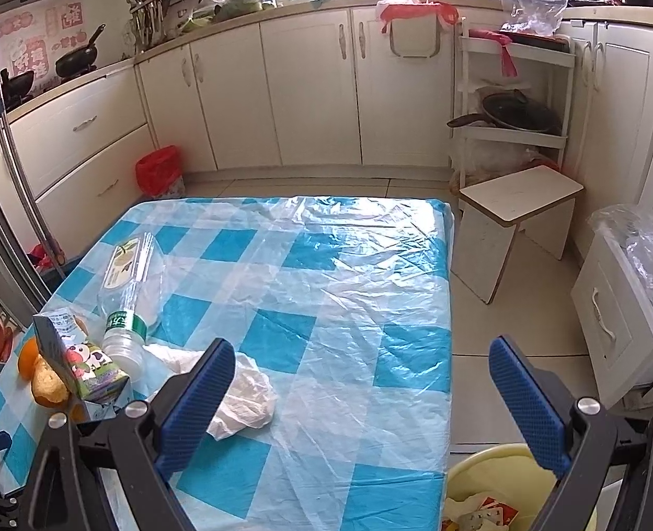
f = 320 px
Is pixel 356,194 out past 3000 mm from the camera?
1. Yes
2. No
2
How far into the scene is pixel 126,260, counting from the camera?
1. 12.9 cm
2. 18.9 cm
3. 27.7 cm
3
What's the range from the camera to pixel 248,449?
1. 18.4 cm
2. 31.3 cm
1
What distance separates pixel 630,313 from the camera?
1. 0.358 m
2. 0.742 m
1
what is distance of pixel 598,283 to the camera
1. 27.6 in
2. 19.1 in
2
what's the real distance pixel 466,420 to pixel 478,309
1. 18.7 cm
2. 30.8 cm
2
